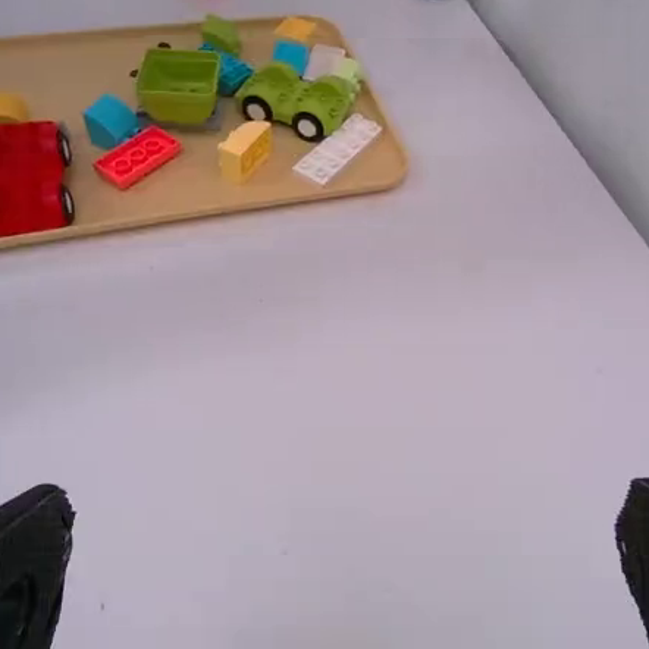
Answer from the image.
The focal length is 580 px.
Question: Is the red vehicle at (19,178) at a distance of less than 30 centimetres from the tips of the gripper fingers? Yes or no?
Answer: No

